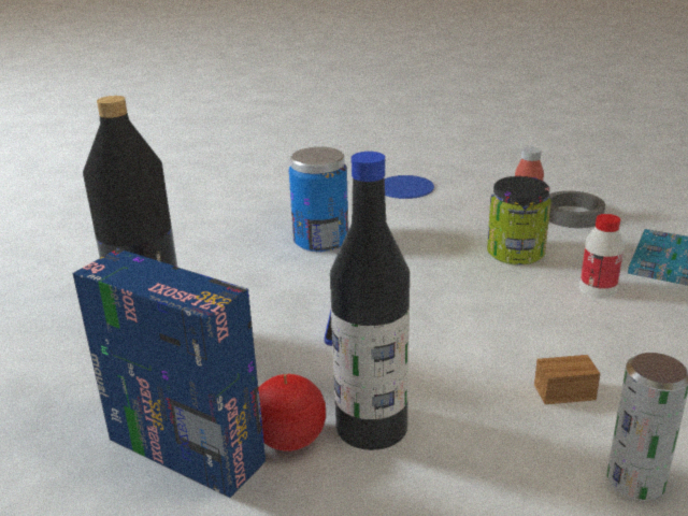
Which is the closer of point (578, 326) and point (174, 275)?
point (174, 275)

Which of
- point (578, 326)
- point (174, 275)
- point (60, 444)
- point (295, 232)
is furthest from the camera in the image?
point (295, 232)

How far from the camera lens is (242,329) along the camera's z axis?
2.188 feet

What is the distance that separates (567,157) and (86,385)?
1.021m

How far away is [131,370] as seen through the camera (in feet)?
2.331

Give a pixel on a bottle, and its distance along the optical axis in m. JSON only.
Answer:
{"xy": [370, 318], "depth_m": 0.693}

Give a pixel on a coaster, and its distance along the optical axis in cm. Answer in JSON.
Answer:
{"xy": [407, 186], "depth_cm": 136.9}

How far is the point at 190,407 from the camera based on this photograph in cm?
68.4

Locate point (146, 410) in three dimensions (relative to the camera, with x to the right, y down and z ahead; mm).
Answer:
(-190, 147, 726)

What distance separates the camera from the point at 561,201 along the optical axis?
1.277 m

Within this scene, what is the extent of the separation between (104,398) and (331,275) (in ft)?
0.877

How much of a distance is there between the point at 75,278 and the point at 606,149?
115.6 cm

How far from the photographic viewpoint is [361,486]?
2.370 feet

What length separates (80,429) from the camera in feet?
2.646

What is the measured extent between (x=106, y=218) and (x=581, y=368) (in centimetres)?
54.5

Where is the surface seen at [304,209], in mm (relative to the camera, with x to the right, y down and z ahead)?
(-59, -73, 1123)

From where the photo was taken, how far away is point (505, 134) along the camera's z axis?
5.309 feet

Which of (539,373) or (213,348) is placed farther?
(539,373)

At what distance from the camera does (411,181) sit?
1.391 m
